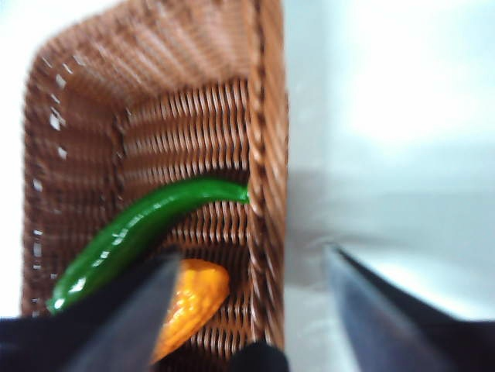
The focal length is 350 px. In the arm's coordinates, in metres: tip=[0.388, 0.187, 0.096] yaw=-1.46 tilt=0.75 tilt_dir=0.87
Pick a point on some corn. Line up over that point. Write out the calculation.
Corn: at (189, 302)
Where the gripper would land: (253, 252)
Error right in the image ≈ 0.012 m, after correcting for the viewing angle (in raw pixels, the point is left of the landing spot)
Error up in the image ≈ -0.010 m
Image right, in the arm's axes = (cos(yaw), sin(yaw)) = (cos(-1.46), sin(-1.46)) = (0.111, -0.994)
Image up, in the arm's axes = (-sin(yaw), cos(yaw)) = (0.994, 0.111)
Move = error right × image right + error up × image up = 0.012 × (0.111, -0.994) + (-0.010) × (0.994, 0.111) = (-0.009, -0.013) m
New position = tip + move = (0.388, 0.187) + (-0.009, -0.013) = (0.379, 0.174) m
Length of the move = √((-0.009)² + (-0.013)²) = 0.016 m
Already lined up (within 0.02 m)? 0.016 < 0.02, so yes
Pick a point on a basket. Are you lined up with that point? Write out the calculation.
Basket: at (155, 117)
Where the gripper would land: (253, 252)
Error right in the image ≈ -0.122 m
Error up in the image ≈ 0.092 m
Image right, in the arm's axes = (cos(yaw), sin(yaw)) = (cos(-1.46), sin(-1.46)) = (0.111, -0.994)
Image up, in the arm's axes = (-sin(yaw), cos(yaw)) = (0.994, 0.111)
Move = error right × image right + error up × image up = -0.122 × (0.111, -0.994) + 0.092 × (0.994, 0.111) = (0.078, 0.131) m
New position = tip + move = (0.388, 0.187) + (0.078, 0.131) = (0.466, 0.318) m
Length of the move = √(0.078² + 0.131²) = 0.152 m
Lined up (within 0.02 m)? 0.152 ≥ 0.02, so no
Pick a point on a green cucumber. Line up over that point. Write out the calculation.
Green cucumber: at (138, 232)
Where the gripper would land: (253, 252)
Error right in the image ≈ -0.106 m
Error up in the image ≈ 0.008 m
Image right, in the arm's axes = (cos(yaw), sin(yaw)) = (cos(-1.46), sin(-1.46)) = (0.111, -0.994)
Image up, in the arm's axes = (-sin(yaw), cos(yaw)) = (0.994, 0.111)
Move = error right × image right + error up × image up = -0.106 × (0.111, -0.994) + 0.008 × (0.994, 0.111) = (-0.004, 0.106) m
New position = tip + move = (0.388, 0.187) + (-0.004, 0.106) = (0.384, 0.293) m
Length of the move = √((-0.004)² + 0.106²) = 0.106 m
Already lined up (within 0.02 m)? 0.106 ≥ 0.02, so no
